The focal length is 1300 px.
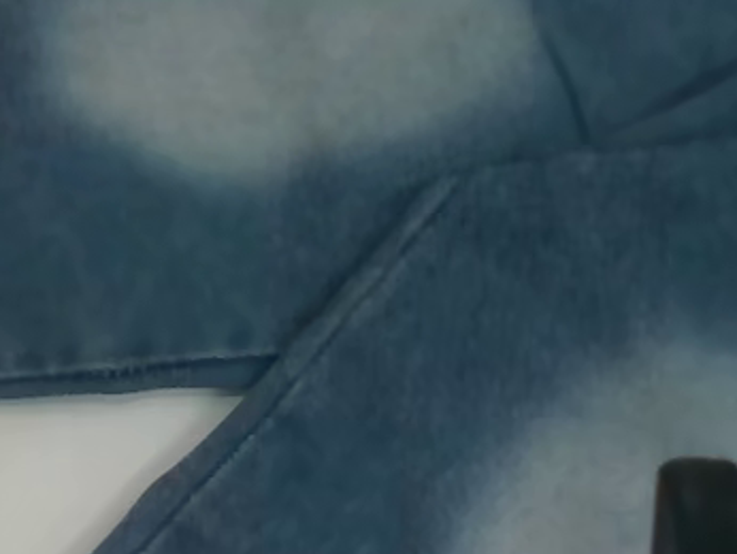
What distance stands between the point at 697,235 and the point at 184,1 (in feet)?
0.628

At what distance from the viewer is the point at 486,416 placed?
0.397 m

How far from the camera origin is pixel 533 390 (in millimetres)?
403

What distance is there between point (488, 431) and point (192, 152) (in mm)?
132

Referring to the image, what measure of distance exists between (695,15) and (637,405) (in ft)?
0.525

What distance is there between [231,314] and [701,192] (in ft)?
0.535

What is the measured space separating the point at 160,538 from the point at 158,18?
0.178 m

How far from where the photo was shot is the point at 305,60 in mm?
448

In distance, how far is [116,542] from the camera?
0.373 meters

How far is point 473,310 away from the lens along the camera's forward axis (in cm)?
41.0

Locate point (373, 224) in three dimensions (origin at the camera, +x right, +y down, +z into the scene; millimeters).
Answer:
(2, -17, 425)

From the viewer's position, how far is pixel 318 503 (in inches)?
15.00

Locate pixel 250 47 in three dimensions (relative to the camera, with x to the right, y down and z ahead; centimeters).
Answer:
(-4.0, -7.8, 44.6)

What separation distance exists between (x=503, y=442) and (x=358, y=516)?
50 millimetres

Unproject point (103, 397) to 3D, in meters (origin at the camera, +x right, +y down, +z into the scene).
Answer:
(-0.079, 0.036, 0.393)

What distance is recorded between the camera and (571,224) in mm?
425

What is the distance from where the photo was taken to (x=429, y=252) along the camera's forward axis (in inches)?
16.38

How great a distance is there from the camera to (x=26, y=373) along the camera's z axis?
0.391 metres
